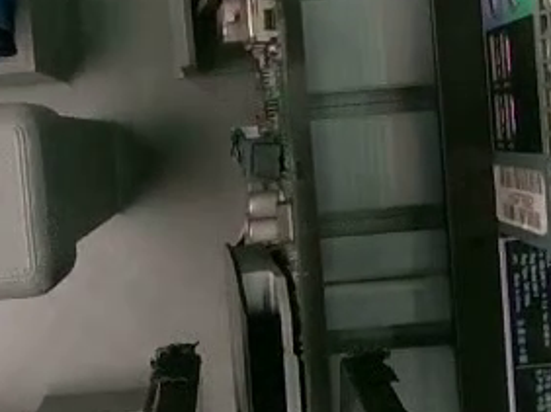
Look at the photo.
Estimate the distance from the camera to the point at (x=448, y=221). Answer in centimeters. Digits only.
24.7
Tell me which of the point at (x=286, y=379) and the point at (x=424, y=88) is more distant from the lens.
point at (x=424, y=88)
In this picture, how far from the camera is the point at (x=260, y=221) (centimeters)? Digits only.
18.6
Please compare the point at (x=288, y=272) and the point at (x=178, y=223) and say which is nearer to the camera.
point at (x=288, y=272)
